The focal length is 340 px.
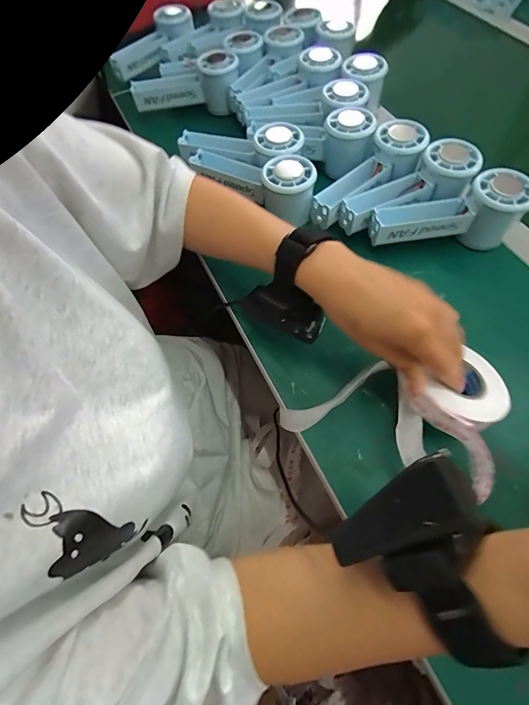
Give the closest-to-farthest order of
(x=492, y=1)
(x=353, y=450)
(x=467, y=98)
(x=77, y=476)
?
(x=77, y=476) → (x=353, y=450) → (x=492, y=1) → (x=467, y=98)

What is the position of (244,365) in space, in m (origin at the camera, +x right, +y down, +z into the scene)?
(-0.030, 0.020, 0.522)

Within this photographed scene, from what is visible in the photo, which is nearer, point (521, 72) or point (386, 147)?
point (386, 147)

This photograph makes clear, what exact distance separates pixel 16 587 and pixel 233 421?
32.3 centimetres

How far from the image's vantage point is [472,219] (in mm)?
339

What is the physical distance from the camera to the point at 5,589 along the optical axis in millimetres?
133

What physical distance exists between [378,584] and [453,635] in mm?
36

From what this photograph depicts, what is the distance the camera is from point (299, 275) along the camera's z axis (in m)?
0.267

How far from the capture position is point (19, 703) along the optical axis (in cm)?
12.3

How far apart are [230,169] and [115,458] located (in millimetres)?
338

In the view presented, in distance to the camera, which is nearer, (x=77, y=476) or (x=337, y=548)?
(x=337, y=548)

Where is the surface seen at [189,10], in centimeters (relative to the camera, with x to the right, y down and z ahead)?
(-11.5, -52.8, 53.2)

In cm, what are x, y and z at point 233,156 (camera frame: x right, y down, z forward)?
(-3.6, -23.3, 40.7)

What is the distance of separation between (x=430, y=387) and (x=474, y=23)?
78.3 centimetres

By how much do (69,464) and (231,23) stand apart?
2.206ft

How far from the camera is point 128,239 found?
0.294m

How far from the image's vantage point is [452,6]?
651mm

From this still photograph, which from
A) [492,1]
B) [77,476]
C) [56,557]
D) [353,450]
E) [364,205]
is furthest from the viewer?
[492,1]

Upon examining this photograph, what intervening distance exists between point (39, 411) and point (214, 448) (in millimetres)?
242

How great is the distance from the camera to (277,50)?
0.484m

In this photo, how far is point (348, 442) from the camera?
0.941 ft

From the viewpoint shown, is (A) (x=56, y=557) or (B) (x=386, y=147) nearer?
(A) (x=56, y=557)

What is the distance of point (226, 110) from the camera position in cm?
49.0
